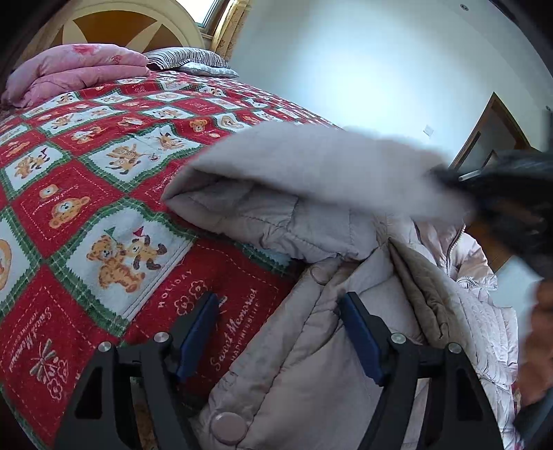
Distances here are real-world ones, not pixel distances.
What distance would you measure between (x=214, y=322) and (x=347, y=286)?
8.2 centimetres

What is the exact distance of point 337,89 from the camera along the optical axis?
155.3 cm

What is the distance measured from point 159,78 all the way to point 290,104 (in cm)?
68.6

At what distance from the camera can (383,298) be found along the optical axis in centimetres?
13.9

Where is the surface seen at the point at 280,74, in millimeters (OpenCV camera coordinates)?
(7, -1571, 1586)

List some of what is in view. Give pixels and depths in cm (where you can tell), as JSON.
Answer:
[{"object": "rounded headboard", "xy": [117, 26]}, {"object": "white wall", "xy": [345, 62], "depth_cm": 137.7}, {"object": "folded pink comforter", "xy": [76, 70]}, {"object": "red teddy-bear quilt", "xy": [87, 194]}]

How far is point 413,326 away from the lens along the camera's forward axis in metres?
0.13

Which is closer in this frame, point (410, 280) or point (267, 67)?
point (410, 280)

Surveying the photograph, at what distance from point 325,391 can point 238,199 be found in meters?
0.12

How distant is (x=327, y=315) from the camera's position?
0.367 ft

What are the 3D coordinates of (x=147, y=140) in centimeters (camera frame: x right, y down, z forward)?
(-16.4, -12.4, 20.6)

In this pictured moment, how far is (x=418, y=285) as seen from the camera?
14.3 cm

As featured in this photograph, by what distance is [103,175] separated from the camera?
0.14 m

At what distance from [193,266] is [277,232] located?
57 millimetres

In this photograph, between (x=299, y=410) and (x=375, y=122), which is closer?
(x=299, y=410)

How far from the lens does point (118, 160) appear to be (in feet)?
0.53

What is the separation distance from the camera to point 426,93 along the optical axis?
1.29 m

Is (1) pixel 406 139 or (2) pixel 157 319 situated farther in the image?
(1) pixel 406 139
